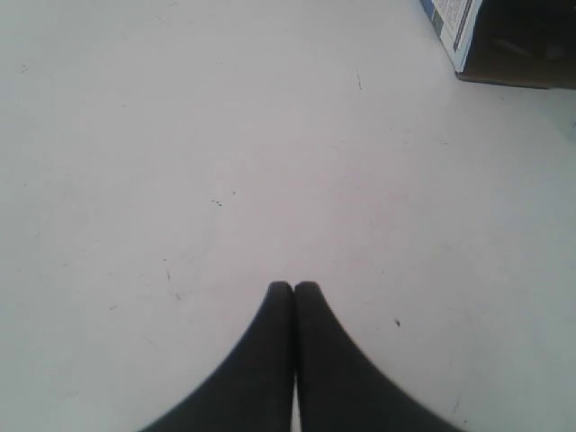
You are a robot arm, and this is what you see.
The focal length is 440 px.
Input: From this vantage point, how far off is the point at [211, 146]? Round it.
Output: 36 cm
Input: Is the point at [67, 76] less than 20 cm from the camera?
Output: No
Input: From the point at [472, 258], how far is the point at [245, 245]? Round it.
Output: 15 cm
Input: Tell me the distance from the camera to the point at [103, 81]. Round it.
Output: 42 cm
